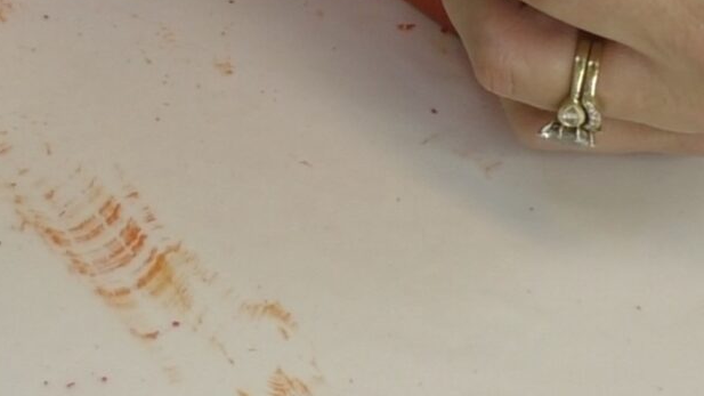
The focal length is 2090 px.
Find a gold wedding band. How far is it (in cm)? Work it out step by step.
Location: (580, 98)
Edge pixels: (569, 143), (593, 35)
Size in pixels = sqrt((593 - 569)^2 + (143 - 35)^2) = 111 px
Real size ≈ 2.2 cm
Distance = focal length * real size / size in pixels = 2090 * 2.2 / 111 = 41.4 cm
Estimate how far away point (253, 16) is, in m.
0.46
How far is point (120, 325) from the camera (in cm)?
40.7
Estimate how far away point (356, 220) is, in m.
0.42
